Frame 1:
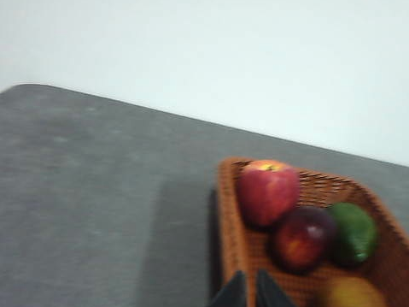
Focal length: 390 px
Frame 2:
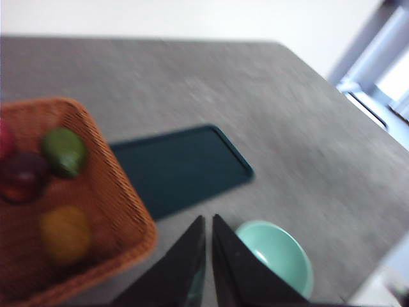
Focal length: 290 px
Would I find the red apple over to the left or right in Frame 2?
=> left
